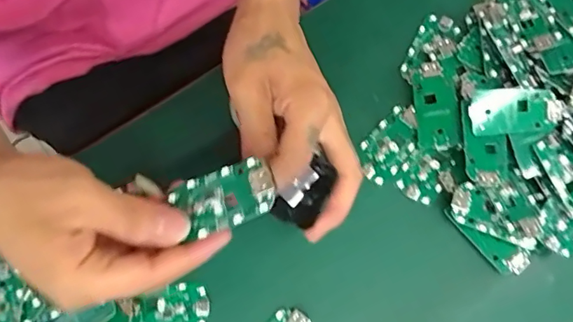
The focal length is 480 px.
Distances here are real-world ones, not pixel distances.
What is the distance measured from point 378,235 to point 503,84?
5.70 inches

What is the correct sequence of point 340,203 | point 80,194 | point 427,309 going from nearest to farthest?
point 80,194
point 340,203
point 427,309

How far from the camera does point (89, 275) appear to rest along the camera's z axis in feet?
0.774

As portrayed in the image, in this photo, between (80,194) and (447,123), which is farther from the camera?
(447,123)

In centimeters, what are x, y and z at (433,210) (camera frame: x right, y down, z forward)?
(10.6, 3.6, 34.6)

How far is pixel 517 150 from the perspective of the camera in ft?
1.110

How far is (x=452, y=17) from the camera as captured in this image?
1.244 ft

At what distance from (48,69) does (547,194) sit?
1.363 ft

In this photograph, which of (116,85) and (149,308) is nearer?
(149,308)

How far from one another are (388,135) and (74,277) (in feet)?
0.743

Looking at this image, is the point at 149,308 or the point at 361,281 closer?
the point at 149,308

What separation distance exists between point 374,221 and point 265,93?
0.440ft

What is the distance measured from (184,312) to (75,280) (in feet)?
0.342

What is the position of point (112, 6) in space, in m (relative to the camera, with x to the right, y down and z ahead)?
(-0.148, -0.132, 0.411)

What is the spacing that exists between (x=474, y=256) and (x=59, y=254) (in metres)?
0.264

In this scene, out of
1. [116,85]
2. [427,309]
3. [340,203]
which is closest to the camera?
[340,203]

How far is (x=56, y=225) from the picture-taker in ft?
0.782

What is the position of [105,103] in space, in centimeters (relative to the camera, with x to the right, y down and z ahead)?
(-16.6, -5.3, 44.5)

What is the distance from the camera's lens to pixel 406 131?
354mm

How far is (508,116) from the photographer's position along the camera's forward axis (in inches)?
13.24

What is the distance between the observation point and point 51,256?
238 millimetres

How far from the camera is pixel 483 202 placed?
334 millimetres

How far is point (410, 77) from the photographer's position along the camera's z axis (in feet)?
1.189
